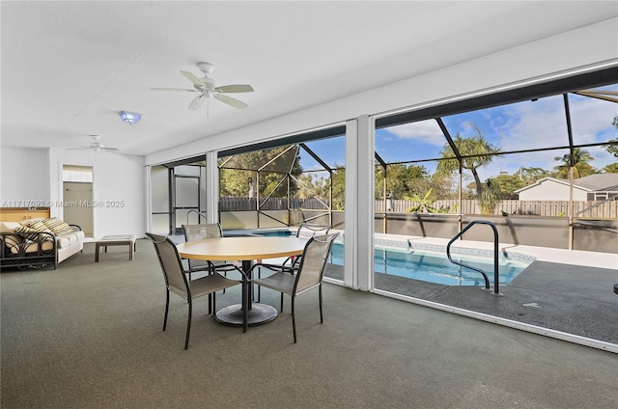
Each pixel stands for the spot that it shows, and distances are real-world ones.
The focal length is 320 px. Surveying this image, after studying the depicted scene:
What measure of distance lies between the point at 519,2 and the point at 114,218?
9821 mm

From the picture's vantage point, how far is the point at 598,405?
1.77 m

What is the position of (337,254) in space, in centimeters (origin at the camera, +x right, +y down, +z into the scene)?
(70, 122, 777)

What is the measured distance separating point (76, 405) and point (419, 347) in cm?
224

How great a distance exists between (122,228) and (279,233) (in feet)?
15.6

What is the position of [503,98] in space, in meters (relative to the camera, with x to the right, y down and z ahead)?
(2.15, -1.17, 3.51)

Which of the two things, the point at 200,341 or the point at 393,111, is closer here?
the point at 200,341

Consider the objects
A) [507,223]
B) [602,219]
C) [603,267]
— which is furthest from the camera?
[507,223]

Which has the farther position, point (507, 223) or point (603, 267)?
point (507, 223)

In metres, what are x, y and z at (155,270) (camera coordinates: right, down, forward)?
(-2.44, 1.05, 5.06)

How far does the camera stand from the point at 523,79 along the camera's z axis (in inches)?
109

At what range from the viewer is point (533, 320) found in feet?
9.78

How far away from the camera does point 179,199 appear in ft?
33.1

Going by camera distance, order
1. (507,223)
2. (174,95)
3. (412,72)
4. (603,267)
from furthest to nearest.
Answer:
(507,223) > (603,267) > (174,95) > (412,72)

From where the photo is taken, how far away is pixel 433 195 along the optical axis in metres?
9.10

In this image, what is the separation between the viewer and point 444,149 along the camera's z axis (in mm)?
8297

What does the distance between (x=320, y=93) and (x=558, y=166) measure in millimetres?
6379

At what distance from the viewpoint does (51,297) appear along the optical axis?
12.2ft

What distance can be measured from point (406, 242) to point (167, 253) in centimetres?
674

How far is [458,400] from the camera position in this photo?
1804 millimetres

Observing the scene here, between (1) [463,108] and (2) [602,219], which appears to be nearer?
(1) [463,108]

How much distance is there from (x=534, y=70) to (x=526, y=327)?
87.4 inches

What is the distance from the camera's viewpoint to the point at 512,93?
3398mm
